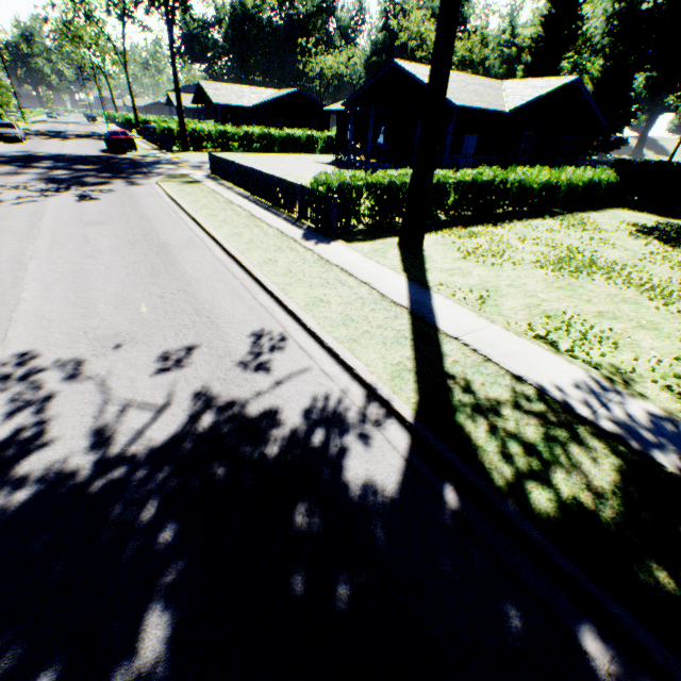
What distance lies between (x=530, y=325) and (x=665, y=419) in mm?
2665

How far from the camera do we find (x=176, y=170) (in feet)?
72.5

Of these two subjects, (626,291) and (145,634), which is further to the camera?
(626,291)

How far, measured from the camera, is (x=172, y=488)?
11.2 feet

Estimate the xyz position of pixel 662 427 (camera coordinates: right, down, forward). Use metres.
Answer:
(4.23, 1.14, 4.48)

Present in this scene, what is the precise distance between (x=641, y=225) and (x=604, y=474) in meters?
18.3

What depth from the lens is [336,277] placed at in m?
8.20

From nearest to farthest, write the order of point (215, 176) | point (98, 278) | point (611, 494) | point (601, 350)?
point (611, 494)
point (601, 350)
point (98, 278)
point (215, 176)

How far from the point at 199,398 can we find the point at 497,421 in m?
3.91

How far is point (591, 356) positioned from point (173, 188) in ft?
59.3

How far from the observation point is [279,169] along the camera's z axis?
26500 millimetres

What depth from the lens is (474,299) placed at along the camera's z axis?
25.7ft

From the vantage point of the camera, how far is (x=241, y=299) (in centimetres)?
714

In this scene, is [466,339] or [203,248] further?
[203,248]

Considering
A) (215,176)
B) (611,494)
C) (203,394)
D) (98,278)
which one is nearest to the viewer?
(611,494)

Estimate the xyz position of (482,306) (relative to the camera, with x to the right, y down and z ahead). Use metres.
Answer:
(3.09, -0.73, 7.40)

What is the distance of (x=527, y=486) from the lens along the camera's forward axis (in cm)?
358

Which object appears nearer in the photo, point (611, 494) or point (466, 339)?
point (611, 494)

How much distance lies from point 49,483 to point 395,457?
3580mm

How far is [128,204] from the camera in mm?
13648

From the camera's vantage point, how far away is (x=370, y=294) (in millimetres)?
7480

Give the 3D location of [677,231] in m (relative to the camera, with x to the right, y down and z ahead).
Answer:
(15.22, -4.93, 15.39)

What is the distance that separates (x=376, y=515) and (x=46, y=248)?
419 inches
